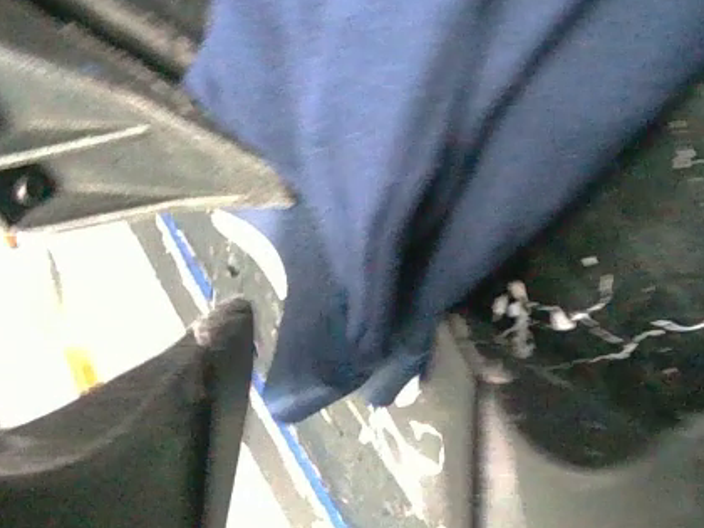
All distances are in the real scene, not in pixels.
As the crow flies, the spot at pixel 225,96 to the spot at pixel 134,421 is 8 cm.
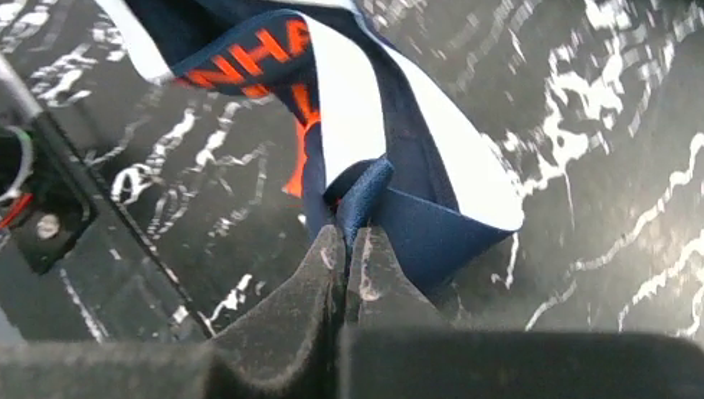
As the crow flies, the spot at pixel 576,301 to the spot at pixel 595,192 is 6 cm.
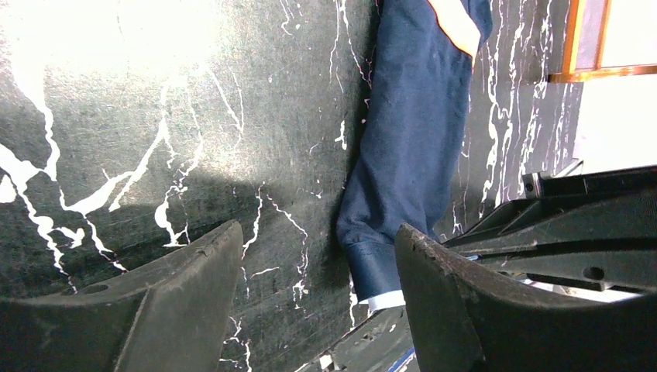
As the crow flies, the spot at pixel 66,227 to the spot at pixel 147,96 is 5 cm.
